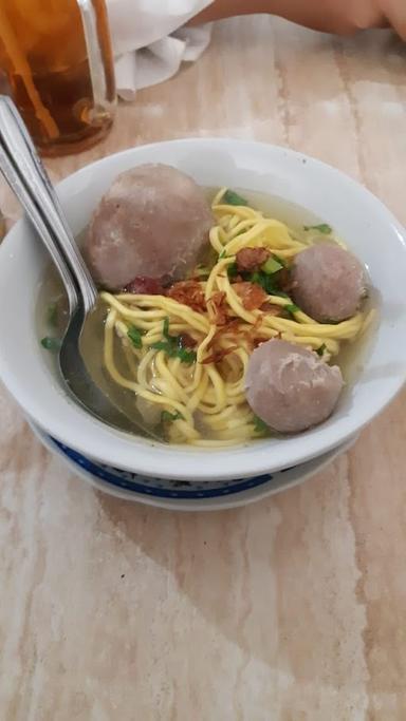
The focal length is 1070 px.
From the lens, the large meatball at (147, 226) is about 46 cm away.
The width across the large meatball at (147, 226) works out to 6 cm.
